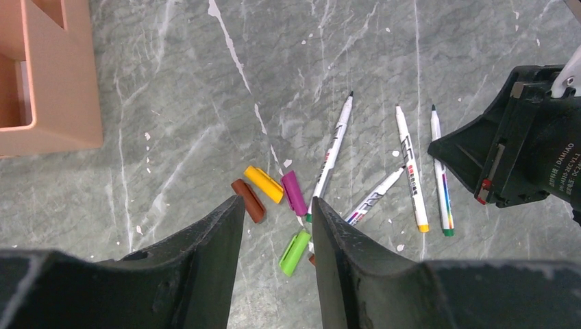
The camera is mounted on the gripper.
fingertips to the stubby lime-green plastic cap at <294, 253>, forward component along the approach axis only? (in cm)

2.9 cm.

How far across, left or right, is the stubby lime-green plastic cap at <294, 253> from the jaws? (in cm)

Right: 1.1 cm.

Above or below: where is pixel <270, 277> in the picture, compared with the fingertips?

Below.

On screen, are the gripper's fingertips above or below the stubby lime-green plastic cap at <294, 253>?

Above.

